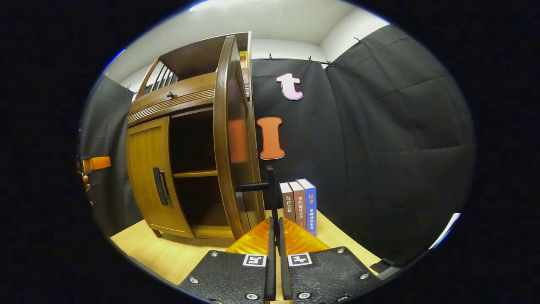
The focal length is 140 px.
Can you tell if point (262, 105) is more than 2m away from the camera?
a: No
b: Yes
a
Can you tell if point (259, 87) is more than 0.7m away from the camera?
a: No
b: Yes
b
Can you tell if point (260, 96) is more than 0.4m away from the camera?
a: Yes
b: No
a
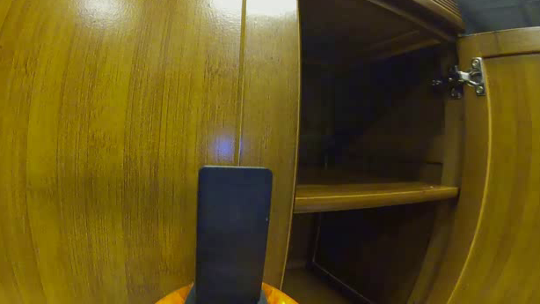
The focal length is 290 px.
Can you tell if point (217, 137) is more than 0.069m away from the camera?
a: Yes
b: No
a
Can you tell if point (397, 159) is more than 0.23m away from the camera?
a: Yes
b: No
a
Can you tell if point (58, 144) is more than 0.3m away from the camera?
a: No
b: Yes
a
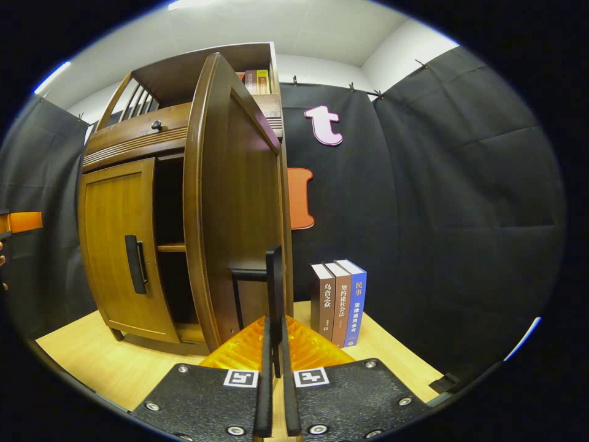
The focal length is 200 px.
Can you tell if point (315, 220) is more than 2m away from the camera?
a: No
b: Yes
a
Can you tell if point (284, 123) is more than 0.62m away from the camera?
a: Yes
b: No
a
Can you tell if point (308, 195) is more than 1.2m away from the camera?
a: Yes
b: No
b
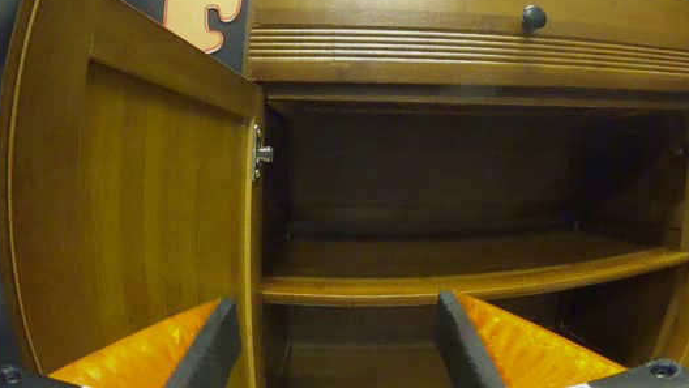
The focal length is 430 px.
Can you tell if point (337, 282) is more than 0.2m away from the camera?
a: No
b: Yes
b
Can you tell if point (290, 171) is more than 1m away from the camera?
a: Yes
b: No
b
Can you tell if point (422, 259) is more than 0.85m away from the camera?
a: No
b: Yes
a
